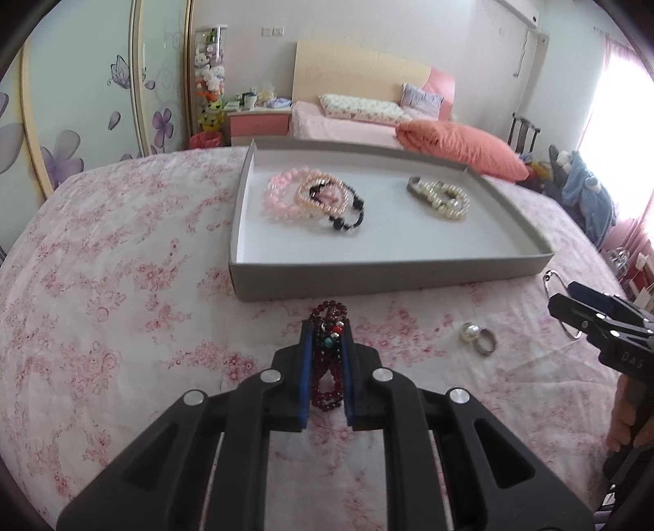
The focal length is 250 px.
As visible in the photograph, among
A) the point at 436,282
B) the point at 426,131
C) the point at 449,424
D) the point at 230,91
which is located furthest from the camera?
the point at 230,91

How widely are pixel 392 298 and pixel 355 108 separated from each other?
68.52 inches

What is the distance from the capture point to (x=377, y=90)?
5.632 feet

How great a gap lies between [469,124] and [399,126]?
1.48 metres

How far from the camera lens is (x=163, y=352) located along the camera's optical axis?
122 mm

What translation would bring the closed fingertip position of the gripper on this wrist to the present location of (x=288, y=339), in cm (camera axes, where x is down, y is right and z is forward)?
(0.8, -2.2, 1.4)

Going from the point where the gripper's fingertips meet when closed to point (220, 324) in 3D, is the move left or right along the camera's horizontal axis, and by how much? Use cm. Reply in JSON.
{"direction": "left", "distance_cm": 6.5}

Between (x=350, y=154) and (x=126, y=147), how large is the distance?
128.3 cm

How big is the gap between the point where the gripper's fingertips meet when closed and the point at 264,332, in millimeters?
40

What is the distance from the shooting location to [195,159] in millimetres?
294

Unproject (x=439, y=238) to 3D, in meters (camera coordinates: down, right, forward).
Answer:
(-0.028, 0.113, 0.232)

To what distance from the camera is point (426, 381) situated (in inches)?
5.27

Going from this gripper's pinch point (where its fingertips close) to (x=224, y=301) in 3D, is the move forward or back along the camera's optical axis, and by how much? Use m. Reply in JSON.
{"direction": "forward", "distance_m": 0.024}

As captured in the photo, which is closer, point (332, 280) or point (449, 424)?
point (449, 424)

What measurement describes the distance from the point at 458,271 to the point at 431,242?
6.1 centimetres

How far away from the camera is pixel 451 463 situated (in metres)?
0.05

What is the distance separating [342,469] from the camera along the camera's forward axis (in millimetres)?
96

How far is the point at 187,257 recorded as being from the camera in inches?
6.89

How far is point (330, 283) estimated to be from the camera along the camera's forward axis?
15.5cm

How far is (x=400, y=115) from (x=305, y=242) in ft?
5.96

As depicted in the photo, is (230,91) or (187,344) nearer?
(187,344)

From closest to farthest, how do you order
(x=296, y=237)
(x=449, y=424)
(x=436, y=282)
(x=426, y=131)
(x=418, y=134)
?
(x=449, y=424), (x=436, y=282), (x=296, y=237), (x=426, y=131), (x=418, y=134)

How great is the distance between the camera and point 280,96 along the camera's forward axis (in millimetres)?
1698

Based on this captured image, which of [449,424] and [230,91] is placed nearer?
[449,424]

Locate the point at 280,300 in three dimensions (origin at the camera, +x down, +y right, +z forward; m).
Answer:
(0.022, -0.030, 0.162)

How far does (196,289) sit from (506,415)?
9.22 inches

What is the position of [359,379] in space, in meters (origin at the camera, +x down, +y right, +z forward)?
(0.038, 0.011, 0.078)
